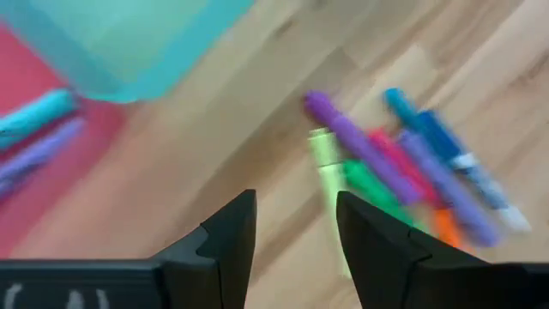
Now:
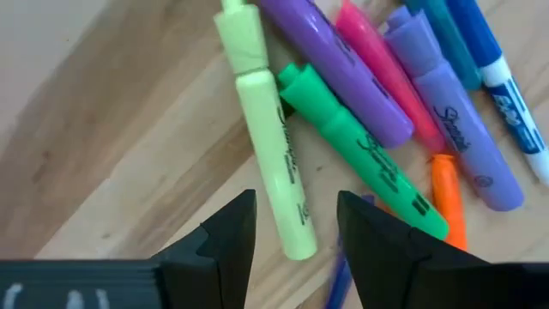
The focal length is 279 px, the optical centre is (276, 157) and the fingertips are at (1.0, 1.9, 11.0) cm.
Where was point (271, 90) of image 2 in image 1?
[336, 174]
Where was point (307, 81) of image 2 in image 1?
[359, 169]
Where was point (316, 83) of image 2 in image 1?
[363, 169]
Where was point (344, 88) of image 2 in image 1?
[378, 172]
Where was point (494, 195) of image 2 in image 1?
[478, 236]
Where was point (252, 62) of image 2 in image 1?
[328, 160]
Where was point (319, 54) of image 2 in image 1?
[363, 155]
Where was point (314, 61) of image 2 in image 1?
[361, 158]
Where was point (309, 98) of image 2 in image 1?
[360, 177]
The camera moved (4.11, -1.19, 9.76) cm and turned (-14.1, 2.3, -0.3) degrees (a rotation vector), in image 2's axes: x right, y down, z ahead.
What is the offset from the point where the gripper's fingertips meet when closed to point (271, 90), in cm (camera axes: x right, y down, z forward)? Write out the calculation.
Same point in image 1: (336, 174)
Lens distortion: small
With the camera's turn undone = (336, 174) rotated by (14.1, -2.3, 0.3) degrees = (325, 105)
Shift in x = 325 − 271 = 54 px
Pixels from centre = 325 − 276 = 49 px
Depth = (focal length × move right − pixels from centre × move ahead) / shift = (279 × 4.11 − 49 × 9.76) / 54 = (1146.69 − 478.24) / 54 = 668.45 / 54 = 12.4 cm
Right of the camera = (x − centre x) × depth / focal length = (271 − 276) × 12.4 / 279 = -0.2 cm
Down from the camera = (y − centre y) × depth / focal length = (90 − 157) × 12.4 / 279 = -3.0 cm
Offset = (right, down, depth) − fingertips = (-0.2, -3.0, 12.4) − (1.0, 1.9, 11.0) = (-1.2, -4.9, 1.4) cm
Between the fingers? no
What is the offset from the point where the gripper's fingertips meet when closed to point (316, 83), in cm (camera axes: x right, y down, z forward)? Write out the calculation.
Same point in image 1: (363, 169)
Lens distortion: small
With the camera's turn undone = (363, 169) rotated by (14.1, -2.3, 0.3) degrees = (353, 100)
Shift in x = 353 − 316 = 37 px
Pixels from centre = 353 − 276 = 77 px
Depth = (focal length × move right − pixels from centre × move ahead) / shift = (279 × 4.11 − 77 × 9.76) / 37 = (1146.69 − 751.52) / 37 = 395.17 / 37 = 10.7 cm
Right of the camera = (x − centre x) × depth / focal length = (316 − 276) × 10.7 / 279 = 1.5 cm
Down from the camera = (y − centre y) × depth / focal length = (83 − 157) × 10.7 / 279 = -2.8 cm
Offset = (right, down, depth) − fingertips = (1.5, -2.8, 10.7) − (1.0, 1.9, 11.0) = (0.5, -4.7, -0.3) cm
Between the fingers? no
